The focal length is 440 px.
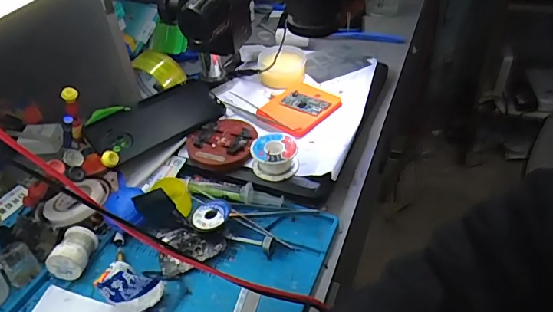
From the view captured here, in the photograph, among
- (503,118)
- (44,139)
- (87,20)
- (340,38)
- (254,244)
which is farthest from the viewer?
(503,118)

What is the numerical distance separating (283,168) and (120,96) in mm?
254

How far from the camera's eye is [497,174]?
163.8 cm

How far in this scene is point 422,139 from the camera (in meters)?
1.656

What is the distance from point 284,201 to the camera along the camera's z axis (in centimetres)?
49.9

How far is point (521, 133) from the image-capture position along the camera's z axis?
1.603m

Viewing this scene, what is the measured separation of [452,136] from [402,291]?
4.774 ft

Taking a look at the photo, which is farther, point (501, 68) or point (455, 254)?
point (501, 68)

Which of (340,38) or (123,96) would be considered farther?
(340,38)

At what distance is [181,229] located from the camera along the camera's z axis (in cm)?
47.0

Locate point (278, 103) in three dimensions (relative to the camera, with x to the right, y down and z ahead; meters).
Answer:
(0.002, -0.073, 0.610)

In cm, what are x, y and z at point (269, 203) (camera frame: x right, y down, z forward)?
(-0.8, 5.4, 49.5)

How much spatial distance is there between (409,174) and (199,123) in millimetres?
1191

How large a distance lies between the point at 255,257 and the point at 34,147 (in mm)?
348

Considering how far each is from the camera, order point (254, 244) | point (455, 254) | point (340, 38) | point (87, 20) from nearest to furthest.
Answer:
point (455, 254) → point (254, 244) → point (87, 20) → point (340, 38)

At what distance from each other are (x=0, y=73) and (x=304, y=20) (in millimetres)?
418

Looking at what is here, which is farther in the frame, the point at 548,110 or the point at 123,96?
the point at 548,110

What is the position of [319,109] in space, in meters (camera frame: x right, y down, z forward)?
(0.058, -0.064, 0.594)

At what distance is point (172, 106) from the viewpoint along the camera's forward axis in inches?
22.73

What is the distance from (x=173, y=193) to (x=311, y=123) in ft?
0.661

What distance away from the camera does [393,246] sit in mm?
1469

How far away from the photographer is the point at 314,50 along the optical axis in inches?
28.45

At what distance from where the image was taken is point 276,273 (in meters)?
0.435
